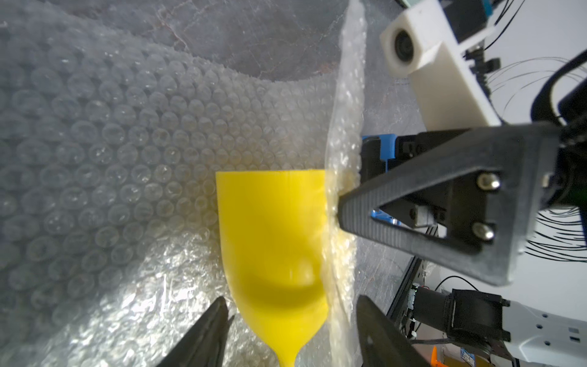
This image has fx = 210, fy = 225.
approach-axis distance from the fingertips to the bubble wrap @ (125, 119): 4.6 cm
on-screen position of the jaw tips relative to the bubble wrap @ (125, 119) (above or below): below
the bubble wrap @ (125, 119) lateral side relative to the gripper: left
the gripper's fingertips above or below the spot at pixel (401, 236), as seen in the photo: below
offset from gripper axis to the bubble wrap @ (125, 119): 8.5 cm left, then 6.9 cm up
